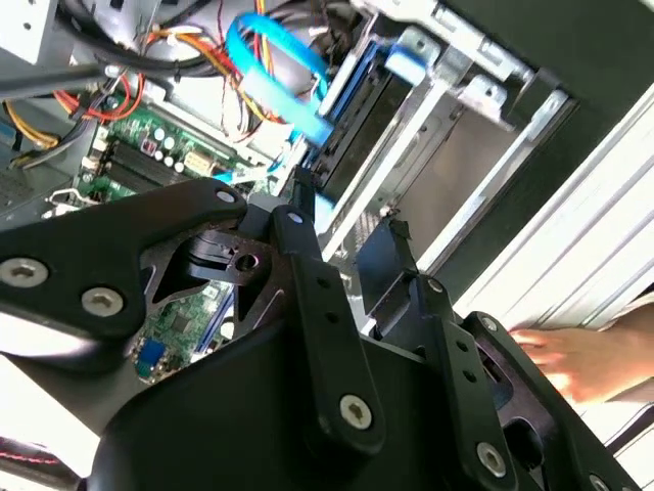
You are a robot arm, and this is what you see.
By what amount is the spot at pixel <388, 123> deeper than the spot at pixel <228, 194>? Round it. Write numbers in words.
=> seven centimetres
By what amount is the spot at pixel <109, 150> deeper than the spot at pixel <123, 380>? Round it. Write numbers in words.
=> twenty-six centimetres
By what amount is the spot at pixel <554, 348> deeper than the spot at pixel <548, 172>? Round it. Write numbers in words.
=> twenty-three centimetres
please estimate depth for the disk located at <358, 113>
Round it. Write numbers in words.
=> eighteen centimetres
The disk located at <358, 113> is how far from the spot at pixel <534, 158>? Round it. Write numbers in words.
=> eight centimetres
